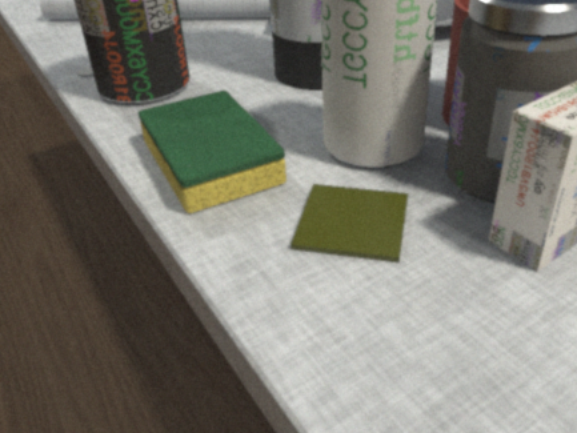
### Say how far the can at 129,17 is from the tile at 352,223.
approx 22.4 cm

### the can at 129,17 vs the tile at 352,223, which is further away
The can is deeper.

### Depth reading at the surface at 203,413?
Roughly 104.3 cm.

### More than 60 cm between the camera and the surface at 448,293?
No

### Could you estimate how far the surface at 213,136 is from the camera?
Approximately 34.9 cm.

